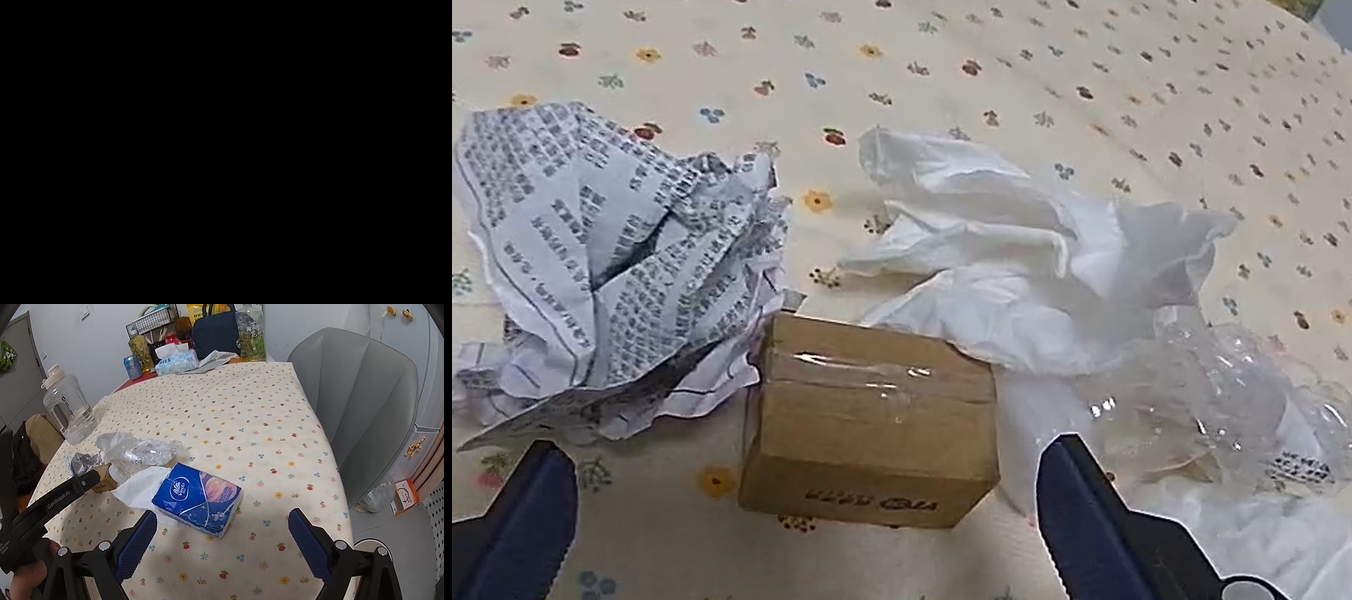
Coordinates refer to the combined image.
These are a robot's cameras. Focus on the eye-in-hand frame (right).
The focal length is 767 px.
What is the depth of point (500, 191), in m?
0.12
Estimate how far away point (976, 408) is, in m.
0.14
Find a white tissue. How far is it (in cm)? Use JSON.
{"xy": [1041, 252], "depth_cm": 15.8}
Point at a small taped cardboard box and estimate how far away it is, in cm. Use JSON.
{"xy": [866, 439], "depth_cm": 13.5}
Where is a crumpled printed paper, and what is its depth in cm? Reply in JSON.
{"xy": [618, 290], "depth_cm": 12.3}
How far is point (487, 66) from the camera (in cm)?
22.0
